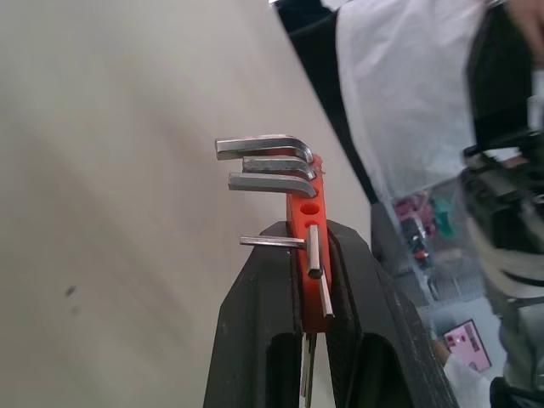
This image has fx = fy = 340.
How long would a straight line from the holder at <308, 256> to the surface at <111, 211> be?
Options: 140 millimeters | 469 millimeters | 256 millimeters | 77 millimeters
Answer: 77 millimeters
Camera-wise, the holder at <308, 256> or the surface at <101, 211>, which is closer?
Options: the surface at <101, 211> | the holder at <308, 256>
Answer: the holder at <308, 256>
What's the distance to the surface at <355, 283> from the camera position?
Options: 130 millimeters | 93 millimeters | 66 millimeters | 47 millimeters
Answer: 66 millimeters
